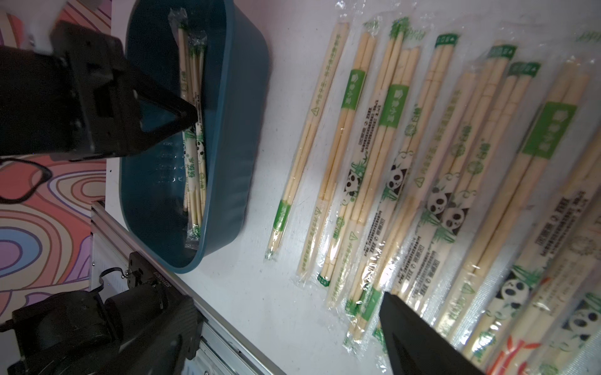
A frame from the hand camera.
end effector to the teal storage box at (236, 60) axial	0.13 m
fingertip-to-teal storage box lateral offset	left by 0.05 m
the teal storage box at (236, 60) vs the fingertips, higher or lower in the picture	higher
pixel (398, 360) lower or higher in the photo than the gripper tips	lower
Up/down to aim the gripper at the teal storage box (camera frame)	up
